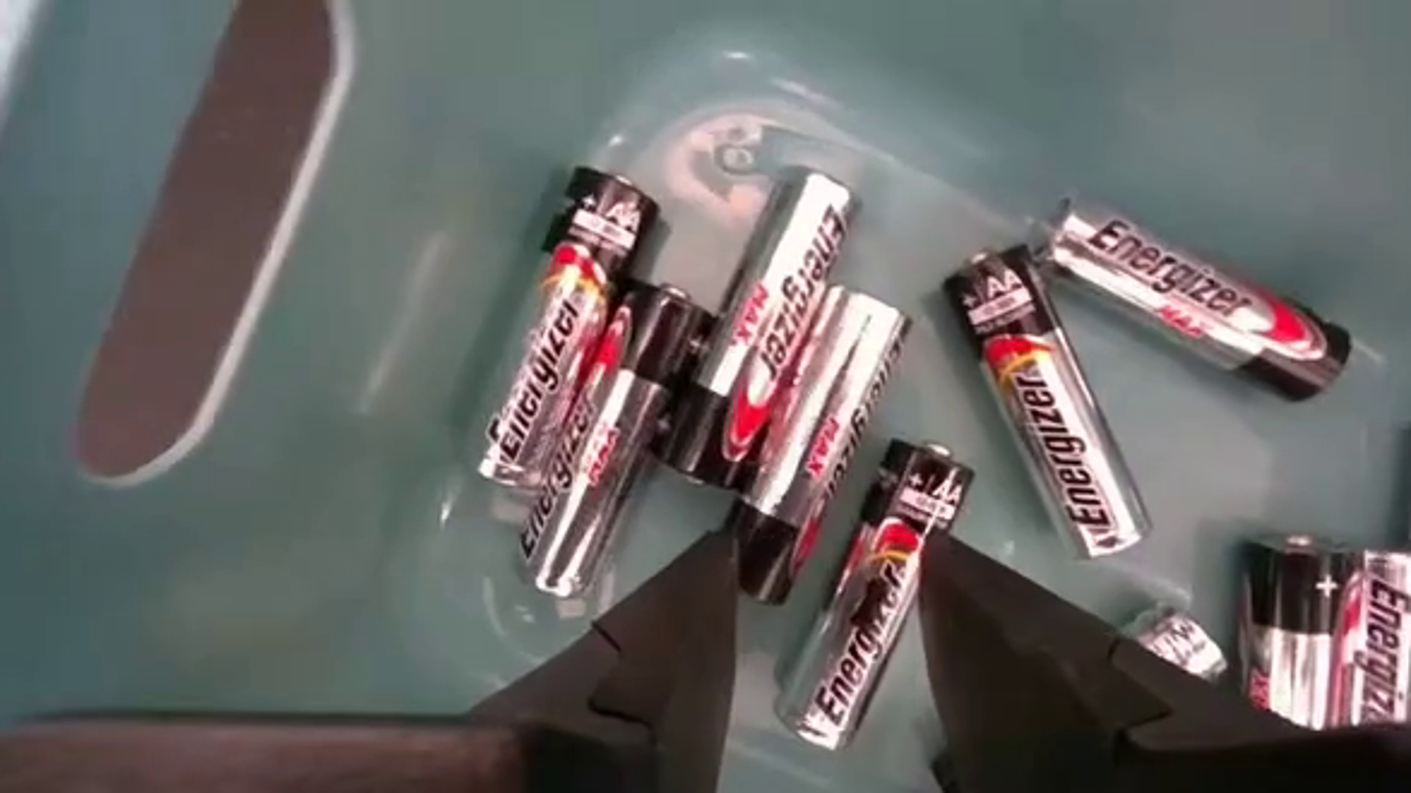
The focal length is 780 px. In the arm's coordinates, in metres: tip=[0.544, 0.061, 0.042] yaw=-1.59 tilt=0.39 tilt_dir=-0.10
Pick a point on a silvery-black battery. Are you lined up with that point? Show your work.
Silvery-black battery: pixel (871, 597)
Spot straight below the gripper: (823, 567)
Error right in the picture ≈ 0.007 m
Error up in the picture ≈ -0.004 m
Picture right, in the arm's axes = (cos(yaw), sin(yaw)) = (cos(-1.59), sin(-1.59)) = (-0.019, -1.000)
Picture up, in the arm's axes = (-sin(yaw), cos(yaw)) = (1.000, -0.019)
Move = error right · picture right + error up · picture up = 0.007 · (-0.019, -1.000) + (-0.004) · (1.000, -0.019) = (-0.004, -0.007) m
Goal = tip + move = (0.544, 0.061) + (-0.004, -0.007) = (0.540, 0.054) m
Distance to move = √((-0.004)² + (-0.007)²) = 0.008 m
Lined up (within 0.02 m)? 0.008 < 0.02, so yes
